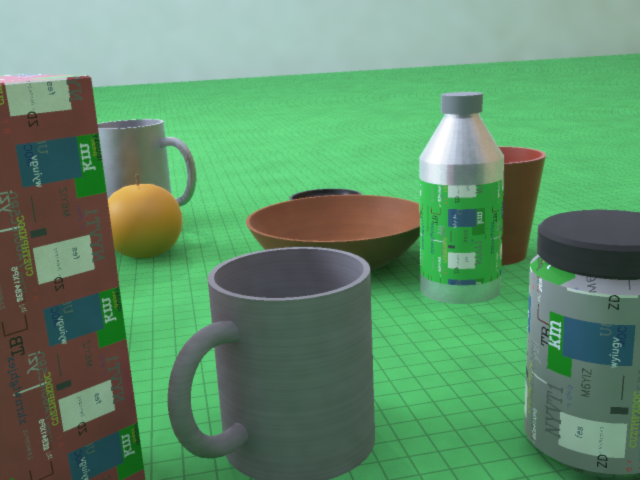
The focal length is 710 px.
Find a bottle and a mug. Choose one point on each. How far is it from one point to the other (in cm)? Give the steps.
Bottle: pixel (461, 206), depth ~ 51.2 cm
Mug: pixel (284, 365), depth ~ 31.3 cm
Difference in the image plane ~ 14.2 cm
Depth difference = 51.2 - 31.3 = 19.9 cm
Straight-line distance = sqrt(difference in the image plane**2 + depth difference**2) = sqrt(14.2**2 + 19.9**2) = 24.4 cm
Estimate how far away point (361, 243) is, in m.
0.56
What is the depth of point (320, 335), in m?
0.31
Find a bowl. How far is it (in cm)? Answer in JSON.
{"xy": [341, 225], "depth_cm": 69.5}
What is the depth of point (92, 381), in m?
0.29
